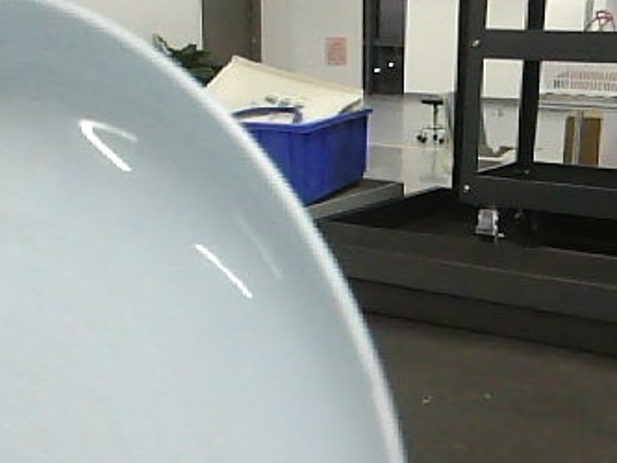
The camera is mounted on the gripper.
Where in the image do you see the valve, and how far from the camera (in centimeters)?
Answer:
Not in view
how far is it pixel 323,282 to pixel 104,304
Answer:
4.9 centimetres
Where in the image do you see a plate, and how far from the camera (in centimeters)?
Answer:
52,389, 17.2 centimetres
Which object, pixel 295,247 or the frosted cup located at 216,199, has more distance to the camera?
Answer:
No frosted cup in view
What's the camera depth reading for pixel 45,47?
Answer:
16.8 centimetres
